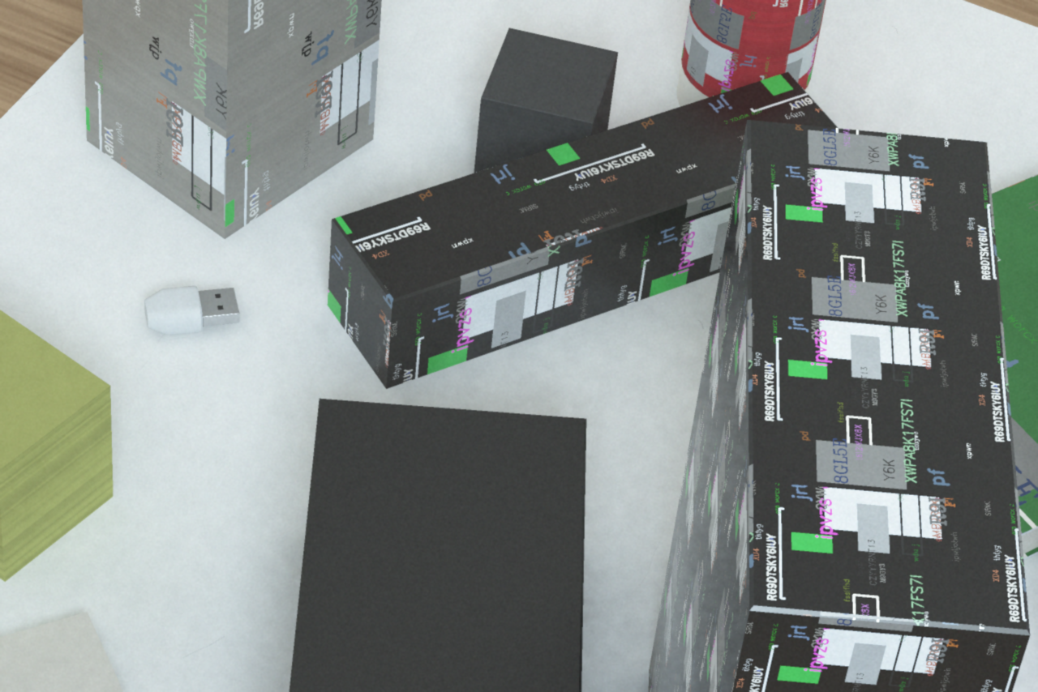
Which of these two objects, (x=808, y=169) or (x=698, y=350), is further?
(x=698, y=350)

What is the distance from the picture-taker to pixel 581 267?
3.175 feet

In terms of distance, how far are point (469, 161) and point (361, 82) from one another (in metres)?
0.049

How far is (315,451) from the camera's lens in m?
0.861

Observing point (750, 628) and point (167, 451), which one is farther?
point (167, 451)

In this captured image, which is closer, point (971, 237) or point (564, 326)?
point (971, 237)

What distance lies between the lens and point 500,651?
816mm

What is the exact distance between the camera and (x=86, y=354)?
960mm

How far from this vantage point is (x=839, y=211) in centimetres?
71.4

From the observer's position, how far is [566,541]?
84.4 centimetres

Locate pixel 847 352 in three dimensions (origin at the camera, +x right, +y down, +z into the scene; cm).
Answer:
(7.4, 0.1, 68.2)

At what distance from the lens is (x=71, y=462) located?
2.919 feet

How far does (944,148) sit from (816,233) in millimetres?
46

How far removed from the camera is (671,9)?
43.40 inches

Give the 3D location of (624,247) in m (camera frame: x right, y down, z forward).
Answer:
(0.034, -0.031, 0.972)

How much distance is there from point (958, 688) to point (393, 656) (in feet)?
0.691

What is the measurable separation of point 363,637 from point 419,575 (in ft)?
0.087
